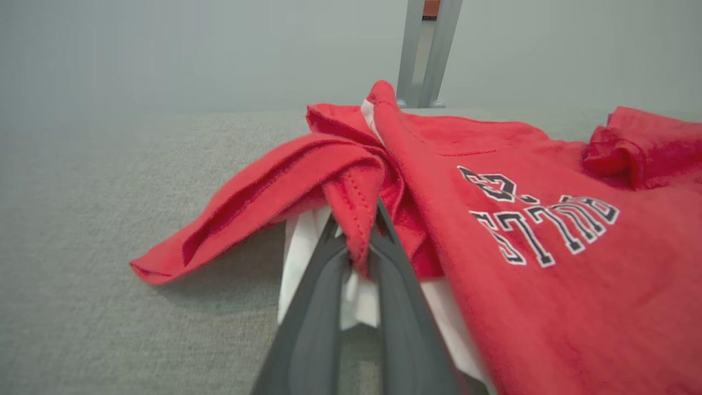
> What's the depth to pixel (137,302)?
129 millimetres
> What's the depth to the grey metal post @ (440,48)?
530 millimetres
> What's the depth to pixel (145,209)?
173 millimetres
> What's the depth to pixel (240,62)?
506 millimetres
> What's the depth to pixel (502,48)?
537 millimetres
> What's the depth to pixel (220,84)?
530 millimetres
